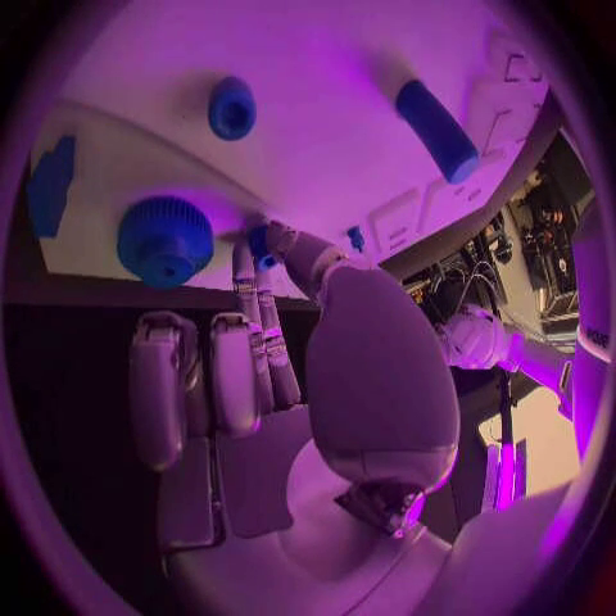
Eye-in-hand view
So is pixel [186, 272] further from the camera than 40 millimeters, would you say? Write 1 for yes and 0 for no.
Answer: 1
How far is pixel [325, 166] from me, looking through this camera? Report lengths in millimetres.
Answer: 90
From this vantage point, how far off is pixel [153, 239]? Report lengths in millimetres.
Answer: 67
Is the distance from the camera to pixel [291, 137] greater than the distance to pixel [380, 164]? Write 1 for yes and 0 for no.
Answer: 0
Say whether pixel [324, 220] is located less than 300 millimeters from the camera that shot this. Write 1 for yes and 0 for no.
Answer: 1
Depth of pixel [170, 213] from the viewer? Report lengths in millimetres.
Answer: 69
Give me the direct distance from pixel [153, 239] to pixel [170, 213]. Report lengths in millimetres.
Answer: 14
